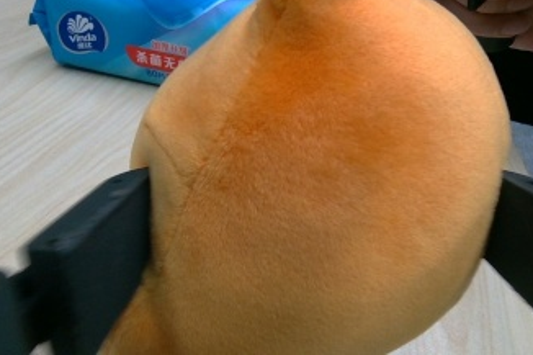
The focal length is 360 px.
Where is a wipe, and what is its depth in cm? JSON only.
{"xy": [126, 15], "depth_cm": 22.8}
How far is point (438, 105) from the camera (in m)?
0.07
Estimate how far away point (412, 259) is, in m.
0.07
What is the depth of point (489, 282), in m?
0.17
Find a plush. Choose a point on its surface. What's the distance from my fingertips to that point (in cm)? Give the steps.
Where the fingertips would meet: at (316, 182), depth ≈ 11.4 cm
Plush: at (322, 139), depth ≈ 6.9 cm
Ahead = object depth − fingertip depth = 6.9 − 11.4 = -4.5 cm
Right of the fingertips ≈ -0.2 cm
Down from the fingertips ≈ -1.1 cm
Total distance = √(ahead² + right² + down²) = √((-4.5)² + (-0.2)² + (-1.1)²) = 4.6 cm
